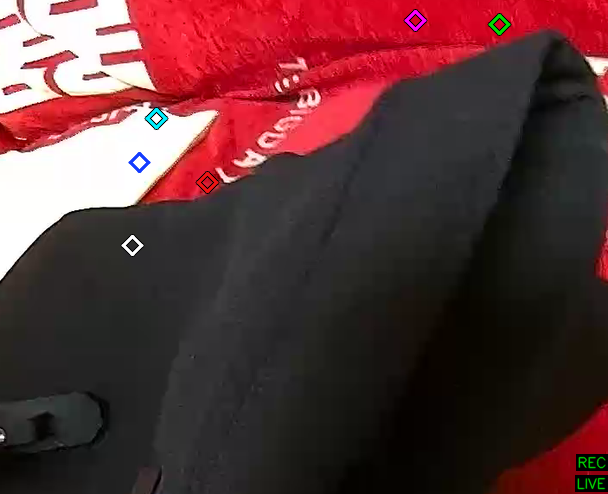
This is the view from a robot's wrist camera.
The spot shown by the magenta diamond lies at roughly 425 millimetres from the camera.
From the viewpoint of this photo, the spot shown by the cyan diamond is 582 millimetres away.
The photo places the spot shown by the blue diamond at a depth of 515 millimetres.
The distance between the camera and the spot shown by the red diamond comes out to 461 millimetres.
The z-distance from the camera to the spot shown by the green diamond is 390 millimetres.
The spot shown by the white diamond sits 224 millimetres from the camera.
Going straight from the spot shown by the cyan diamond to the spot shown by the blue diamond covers 92 millimetres.
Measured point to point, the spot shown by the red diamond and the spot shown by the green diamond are 284 millimetres apart.
